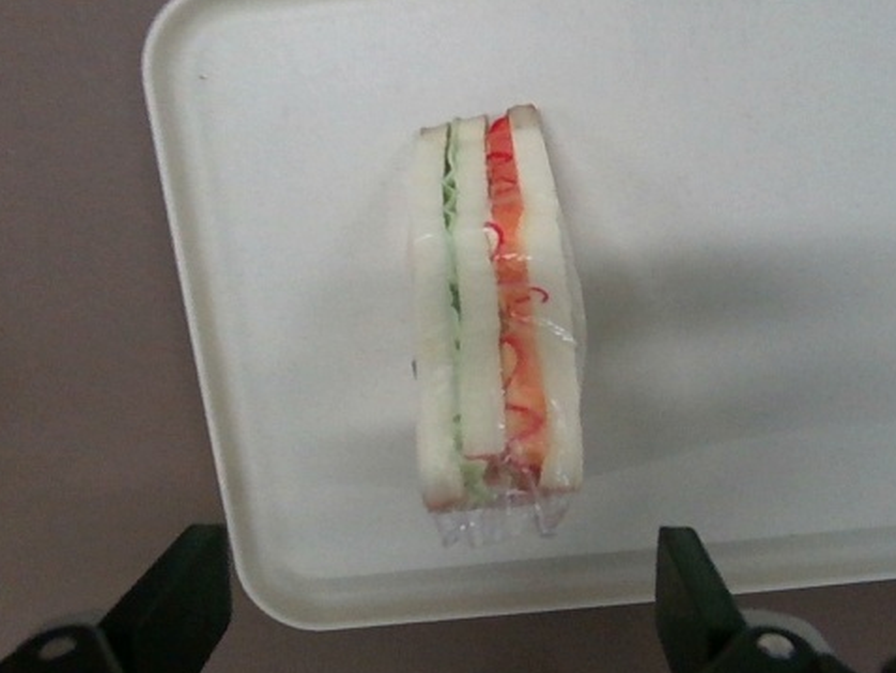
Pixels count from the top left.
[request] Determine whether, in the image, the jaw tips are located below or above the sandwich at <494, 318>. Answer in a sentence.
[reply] The jaw tips appear below the sandwich at <494, 318> in the image.
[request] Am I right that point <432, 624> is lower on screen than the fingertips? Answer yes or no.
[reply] Yes.
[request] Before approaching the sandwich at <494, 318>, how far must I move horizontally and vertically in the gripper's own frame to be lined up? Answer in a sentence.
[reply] To center the sandwich at <494, 318> on the tool axis, the gripper moves 10 mm to the right and 38 mm up.
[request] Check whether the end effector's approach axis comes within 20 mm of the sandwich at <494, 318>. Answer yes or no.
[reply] No
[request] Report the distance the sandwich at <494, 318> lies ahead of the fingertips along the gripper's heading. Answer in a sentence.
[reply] Only counting the approach direction, the sandwich at <494, 318> is forward of the fingertip plane by 57 mm.
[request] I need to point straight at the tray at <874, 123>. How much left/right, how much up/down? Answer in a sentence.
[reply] For a straight-on approach to the tray at <874, 123>, shift the end effector 156 mm to the right and 100 mm up.
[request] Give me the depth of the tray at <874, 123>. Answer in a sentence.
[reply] Along the camera's viewing axis, the tray at <874, 123> is 278 mm out.
